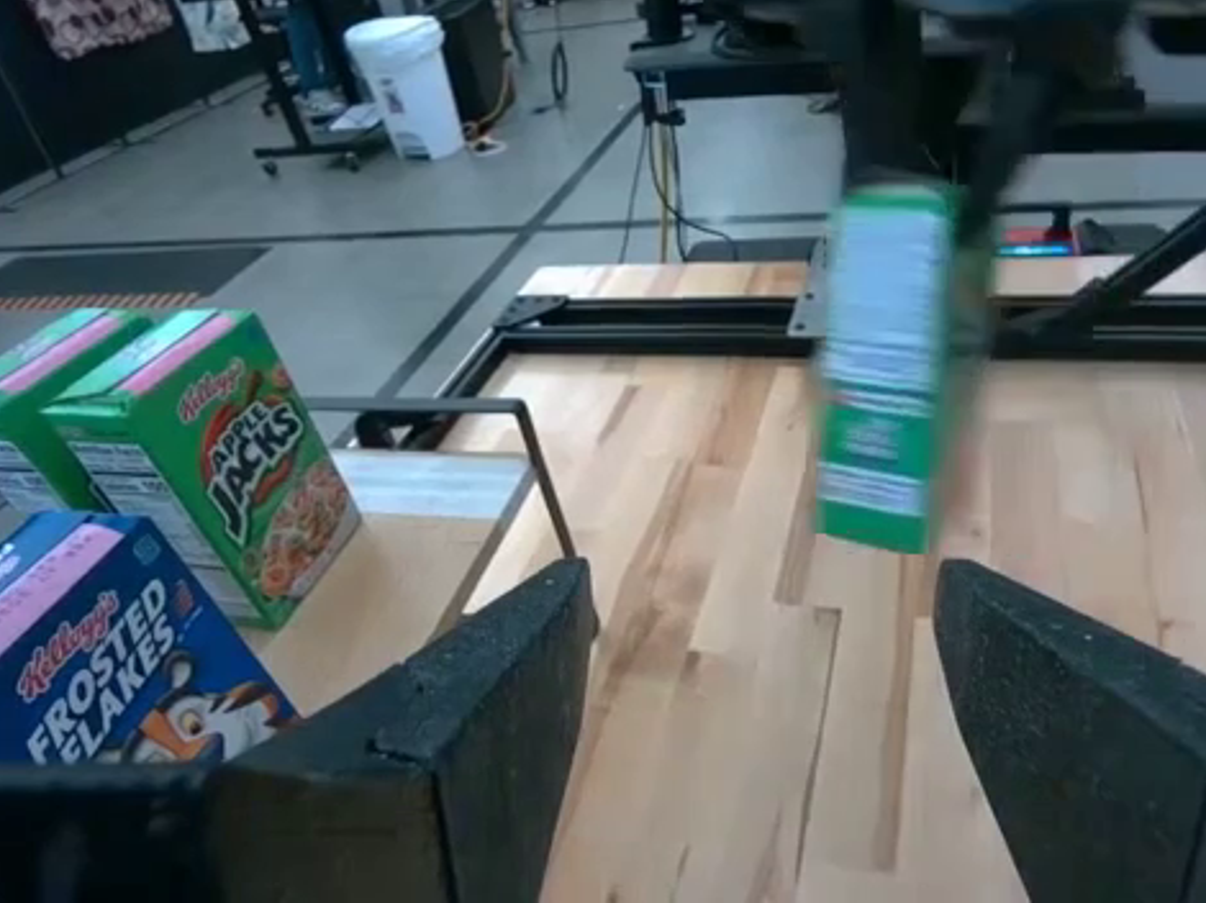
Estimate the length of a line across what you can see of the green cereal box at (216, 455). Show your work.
Physical span ≈ 12.5 cm
Edges: (135, 345), (312, 584)
Span in pixels = sqrt((312 - 135)^2 + (584 - 345)^2) = 297 px
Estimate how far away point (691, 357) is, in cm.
76.2
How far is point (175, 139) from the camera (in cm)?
515.6
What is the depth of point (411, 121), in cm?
399.2
